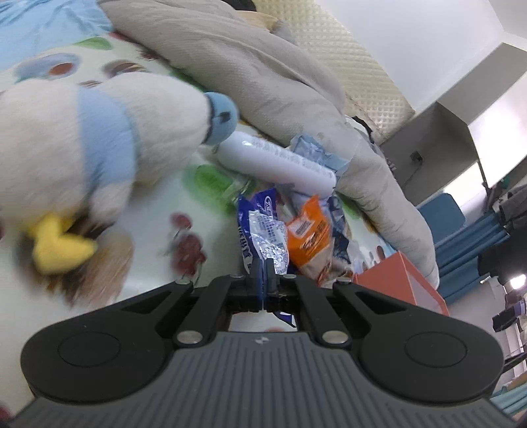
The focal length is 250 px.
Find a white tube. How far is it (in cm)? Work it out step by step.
Position in the image: (280, 161)
Edge pixels: (270, 182), (282, 147)
Apparent span = √((282 − 270)² + (182 − 147)²) = 37 px
True span ≈ 5.6 cm
Distance = focal length × true span / apparent span = 250 × 5.6 / 37 = 37.8 cm
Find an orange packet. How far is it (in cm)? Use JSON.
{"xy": [308, 233], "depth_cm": 30.4}
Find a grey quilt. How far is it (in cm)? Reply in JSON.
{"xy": [263, 66], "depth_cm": 47.9}
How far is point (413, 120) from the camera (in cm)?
165.3
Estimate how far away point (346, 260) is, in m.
0.390
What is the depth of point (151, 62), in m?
0.381
